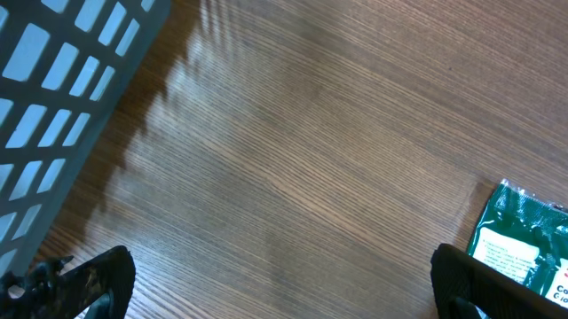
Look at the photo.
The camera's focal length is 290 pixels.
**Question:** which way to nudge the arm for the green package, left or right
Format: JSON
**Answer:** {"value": "right"}

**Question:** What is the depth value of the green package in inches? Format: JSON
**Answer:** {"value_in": 9.9}

